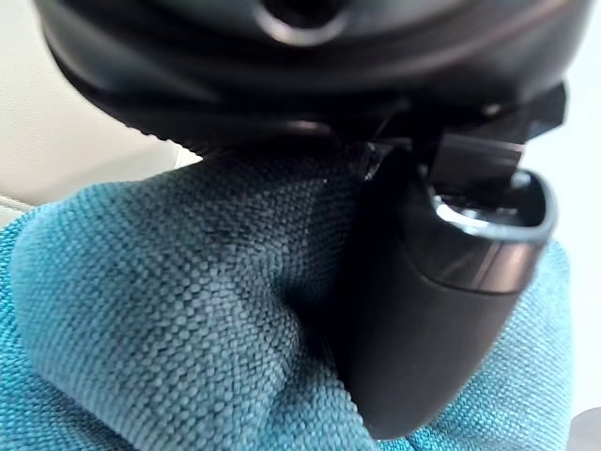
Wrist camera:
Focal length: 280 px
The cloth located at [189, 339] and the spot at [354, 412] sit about 1.4 inches from each other.
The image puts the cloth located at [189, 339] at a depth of 2.0 inches.
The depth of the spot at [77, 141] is 12.3 inches.
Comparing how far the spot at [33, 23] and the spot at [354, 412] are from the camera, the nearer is the spot at [354, 412].
